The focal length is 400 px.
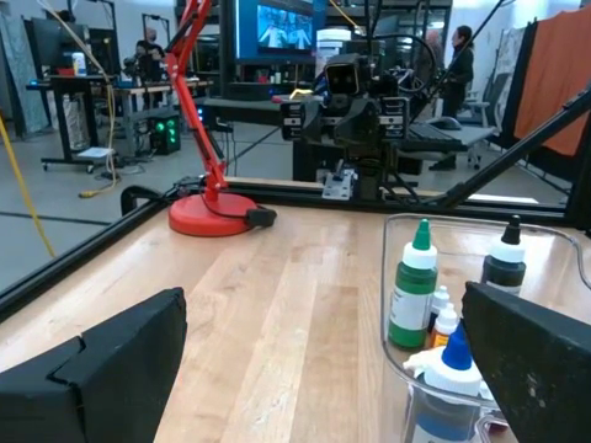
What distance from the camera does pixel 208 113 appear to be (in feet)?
4.217

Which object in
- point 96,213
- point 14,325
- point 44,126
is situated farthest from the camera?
point 44,126

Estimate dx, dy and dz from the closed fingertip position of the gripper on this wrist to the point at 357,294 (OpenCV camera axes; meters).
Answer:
(0.063, 0.062, 0.341)

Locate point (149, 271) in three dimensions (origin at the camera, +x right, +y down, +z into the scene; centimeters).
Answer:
(-18.2, 6.2, 48.8)

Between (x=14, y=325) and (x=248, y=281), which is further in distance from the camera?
(x=248, y=281)

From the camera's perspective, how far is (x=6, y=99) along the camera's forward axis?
4.704 meters

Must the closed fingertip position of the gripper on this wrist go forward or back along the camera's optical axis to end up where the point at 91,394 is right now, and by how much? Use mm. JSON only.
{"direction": "back", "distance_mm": 49}

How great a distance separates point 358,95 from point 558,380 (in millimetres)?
535

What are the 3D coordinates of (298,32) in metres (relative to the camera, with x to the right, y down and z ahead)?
(0.009, -0.675, 1.427)

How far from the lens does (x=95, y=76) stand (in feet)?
11.255

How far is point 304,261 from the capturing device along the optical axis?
528mm

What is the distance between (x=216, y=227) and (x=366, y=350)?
30.9cm

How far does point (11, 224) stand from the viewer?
8.497ft

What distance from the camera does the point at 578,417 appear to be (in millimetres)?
70

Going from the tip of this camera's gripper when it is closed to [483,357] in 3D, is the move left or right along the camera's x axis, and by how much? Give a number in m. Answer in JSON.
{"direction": "right", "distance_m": 0.038}

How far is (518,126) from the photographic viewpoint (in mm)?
3728

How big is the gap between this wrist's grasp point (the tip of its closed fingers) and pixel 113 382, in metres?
0.057

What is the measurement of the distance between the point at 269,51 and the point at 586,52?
2783 millimetres

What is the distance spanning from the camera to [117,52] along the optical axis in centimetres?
354.9

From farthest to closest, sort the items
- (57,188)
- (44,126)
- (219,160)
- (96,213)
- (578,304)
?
(44,126)
(57,188)
(96,213)
(219,160)
(578,304)

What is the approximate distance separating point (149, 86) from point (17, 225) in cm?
165.9

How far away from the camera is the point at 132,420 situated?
7.4 cm

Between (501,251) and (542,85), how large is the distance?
376.9 centimetres

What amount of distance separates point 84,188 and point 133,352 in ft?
12.260

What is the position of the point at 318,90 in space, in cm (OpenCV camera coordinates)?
(3.4, -20.4, 62.3)

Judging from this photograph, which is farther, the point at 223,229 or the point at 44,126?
the point at 44,126
